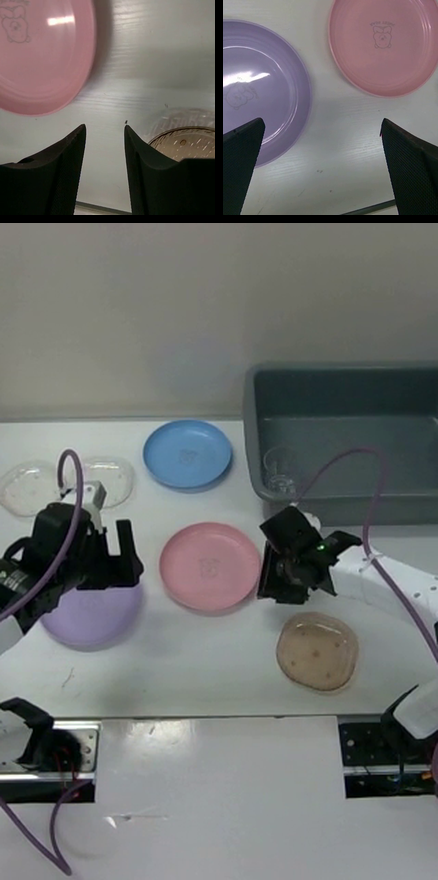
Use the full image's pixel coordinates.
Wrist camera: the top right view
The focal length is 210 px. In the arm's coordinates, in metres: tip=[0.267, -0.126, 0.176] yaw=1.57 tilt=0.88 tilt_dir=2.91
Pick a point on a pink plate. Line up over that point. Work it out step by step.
Pink plate: at (387, 31)
Going straight down, the gripper lands at: (297, 105)
Gap right in the image ≈ 0.148 m
Gap up in the image ≈ 0.121 m
Image right, in the arm's axes = (cos(yaw), sin(yaw)) = (cos(1.57), sin(1.57)) = (0.001, 1.000)
Image up, in the arm's axes = (-sin(yaw), cos(yaw)) = (-1.000, 0.001)
Move = gap right · image right + gap up · image up = 0.148 · (0.001, 1.000) + 0.121 · (-1.000, 0.001) = (-0.121, 0.148) m
Target = tip + move = (0.267, -0.126) + (-0.121, 0.148) = (0.146, 0.022) m
Length of the move = √((-0.121)² + 0.148²) = 0.191 m
Lined up to begin with (within 0.02 m)? 0.191 ≥ 0.02, so no
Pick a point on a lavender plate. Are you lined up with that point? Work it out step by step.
Lavender plate: at (231, 86)
Going straight down, the gripper lands at: (297, 105)
Gap right in the image ≈ -0.091 m
Gap up in the image ≈ 0.028 m
Image right, in the arm's axes = (cos(yaw), sin(yaw)) = (cos(1.57), sin(1.57)) = (0.001, 1.000)
Image up, in the arm's axes = (-sin(yaw), cos(yaw)) = (-1.000, 0.001)
Move = gap right · image right + gap up · image up = -0.091 · (0.001, 1.000) + 0.028 · (-1.000, 0.001) = (-0.028, -0.091) m
Target = tip + move = (0.267, -0.126) + (-0.028, -0.091) = (0.239, -0.217) m
Length of the move = √((-0.028)² + (-0.091)²) = 0.095 m
Lined up (within 0.02 m)? 0.095 ≥ 0.02, so no
